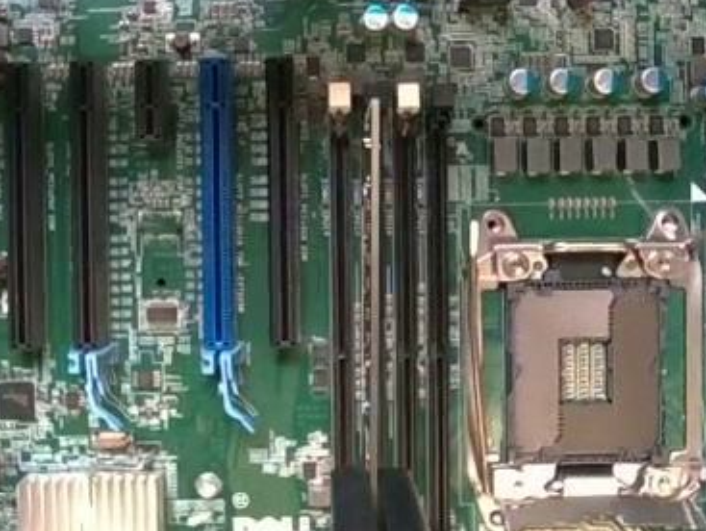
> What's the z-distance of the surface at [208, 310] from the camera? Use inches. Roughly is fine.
About 9 in.
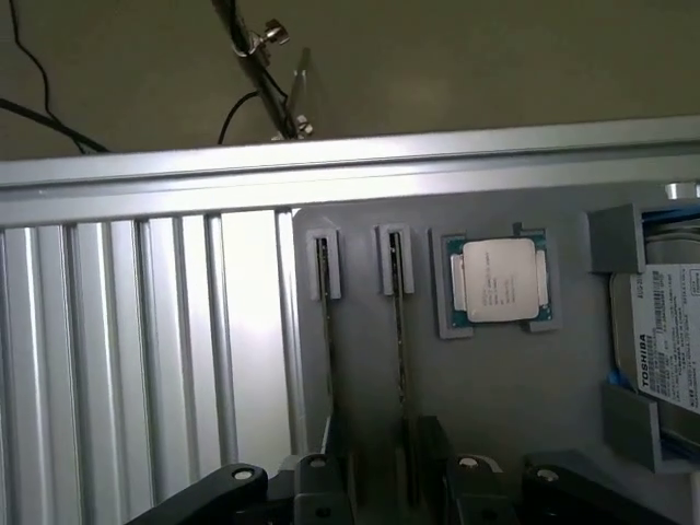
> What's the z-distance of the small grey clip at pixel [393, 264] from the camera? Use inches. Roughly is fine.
About 8 in.
